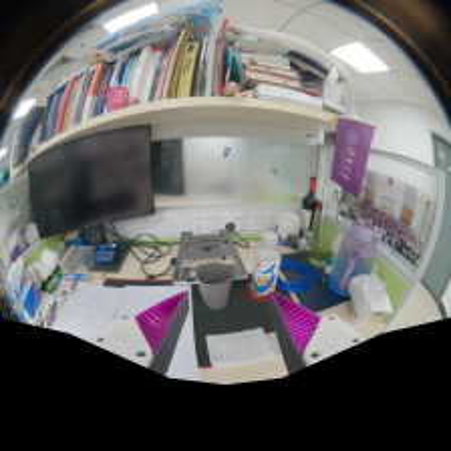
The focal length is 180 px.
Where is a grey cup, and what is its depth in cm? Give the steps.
Pixel: (216, 288)
Endpoints: (200, 285), (230, 285)
Size in pixels = 230 - 200 = 30 px
True size ≈ 6.5 cm
Distance = focal length * true size / size in pixels = 180 * 6.5 / 30 = 39.0 cm
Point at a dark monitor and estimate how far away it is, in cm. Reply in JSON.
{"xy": [91, 178], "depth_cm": 44.0}
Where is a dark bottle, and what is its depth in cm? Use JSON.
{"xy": [311, 208], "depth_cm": 63.9}
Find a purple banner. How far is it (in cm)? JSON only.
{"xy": [353, 152], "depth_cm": 31.3}
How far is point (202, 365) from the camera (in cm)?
26.1
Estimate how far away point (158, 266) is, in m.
0.561
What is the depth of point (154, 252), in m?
0.614
